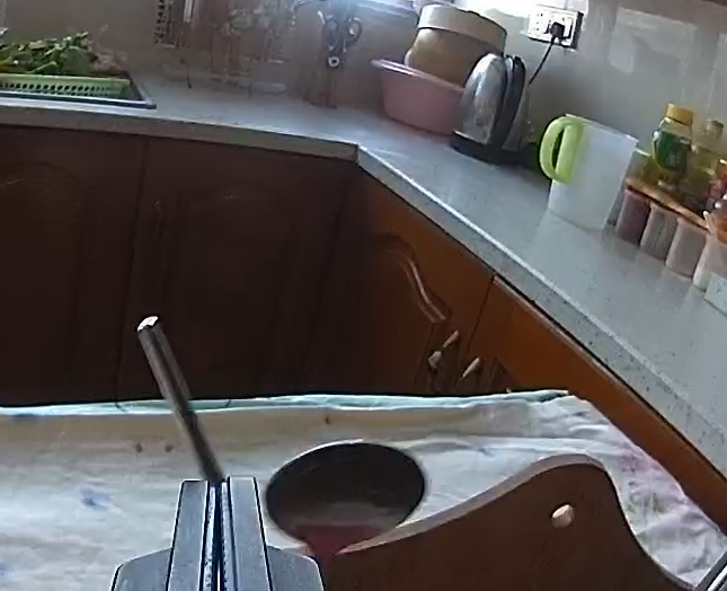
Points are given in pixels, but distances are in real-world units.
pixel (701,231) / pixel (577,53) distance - 69.6 cm.
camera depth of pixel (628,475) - 51.5 cm.
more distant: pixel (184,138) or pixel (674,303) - Pixel (184,138).
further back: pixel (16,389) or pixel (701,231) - Pixel (16,389).
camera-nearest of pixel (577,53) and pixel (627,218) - Pixel (627,218).
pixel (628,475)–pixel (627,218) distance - 65.7 cm.
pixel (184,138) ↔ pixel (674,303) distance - 77.4 cm.
